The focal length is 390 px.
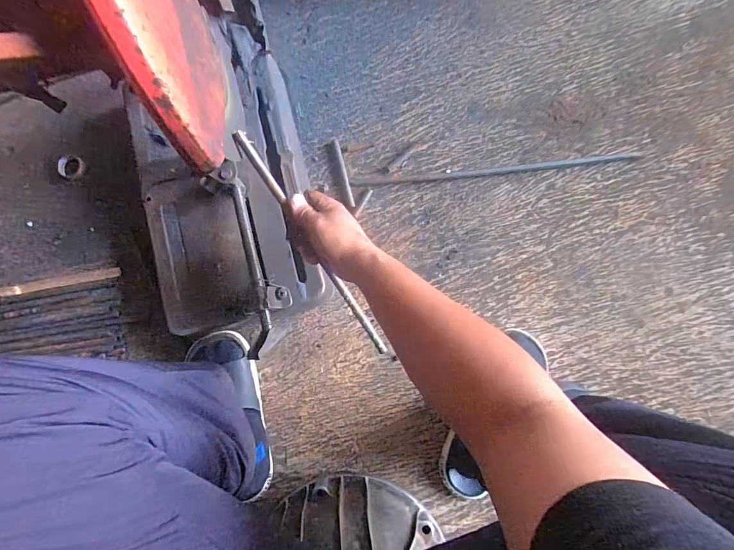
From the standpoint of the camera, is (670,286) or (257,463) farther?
(670,286)

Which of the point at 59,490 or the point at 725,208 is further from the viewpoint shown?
the point at 725,208

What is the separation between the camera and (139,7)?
23.3cm

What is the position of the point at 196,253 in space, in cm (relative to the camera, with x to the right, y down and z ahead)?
(-26.9, -3.4, 60.6)

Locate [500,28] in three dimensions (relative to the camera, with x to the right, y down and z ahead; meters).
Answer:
(0.241, -0.445, 0.696)

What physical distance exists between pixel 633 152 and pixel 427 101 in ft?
1.189

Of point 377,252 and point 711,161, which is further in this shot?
point 711,161

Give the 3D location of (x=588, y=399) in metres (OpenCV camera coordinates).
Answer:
(0.246, 0.138, 0.429)

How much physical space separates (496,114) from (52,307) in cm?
83.0

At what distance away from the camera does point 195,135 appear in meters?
0.278

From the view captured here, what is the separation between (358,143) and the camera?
681 millimetres

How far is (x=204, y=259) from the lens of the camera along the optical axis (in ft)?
1.988

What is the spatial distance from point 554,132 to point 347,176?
36.5 cm

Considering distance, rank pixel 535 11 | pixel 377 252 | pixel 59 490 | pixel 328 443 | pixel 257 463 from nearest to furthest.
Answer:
1. pixel 59 490
2. pixel 377 252
3. pixel 257 463
4. pixel 328 443
5. pixel 535 11

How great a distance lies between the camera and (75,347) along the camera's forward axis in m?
0.638

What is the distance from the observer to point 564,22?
69.8 cm

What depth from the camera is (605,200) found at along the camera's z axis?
65.6 centimetres

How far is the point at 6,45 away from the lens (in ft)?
0.706

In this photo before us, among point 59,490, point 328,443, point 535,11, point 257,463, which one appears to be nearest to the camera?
point 59,490

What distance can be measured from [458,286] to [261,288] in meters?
0.322

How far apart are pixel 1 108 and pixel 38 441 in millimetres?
766

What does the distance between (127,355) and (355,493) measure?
0.435 m

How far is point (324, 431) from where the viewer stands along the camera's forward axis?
63.7 cm
